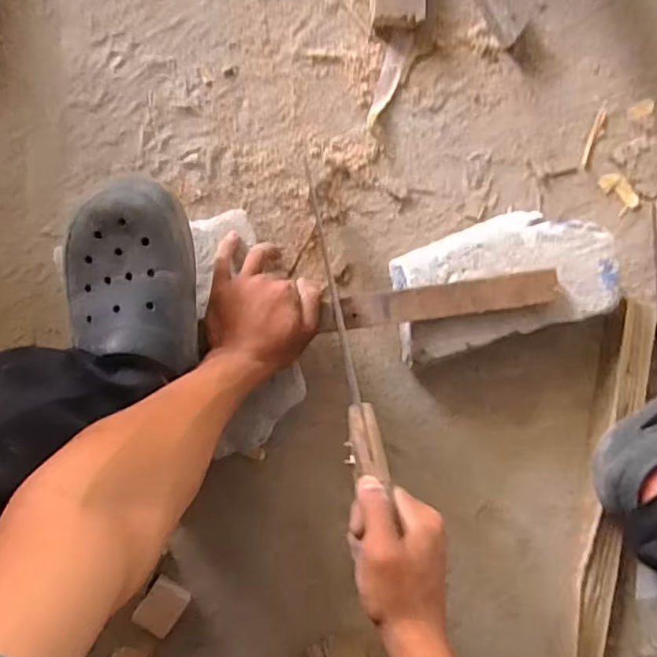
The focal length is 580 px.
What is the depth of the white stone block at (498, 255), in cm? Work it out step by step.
Edge pixels: (398, 327), (618, 263)
Actual size ≈ 23.4 cm
Size in pixels = sqrt((618 - 398)^2 + (327 - 263)^2) = 229 px
Depth = focal length * actual size / size in pixels = 580 * 23.4 / 229 = 59.3 cm
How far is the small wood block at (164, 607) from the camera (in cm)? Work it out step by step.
Edge pixels: (177, 584), (145, 632)
Actual size ≈ 6.3 cm
Size in pixels = sqrt((177 - 145)^2 + (632 - 584)^2) = 58 px
Depth = focal length * actual size / size in pixels = 580 * 6.3 / 58 = 63.0 cm
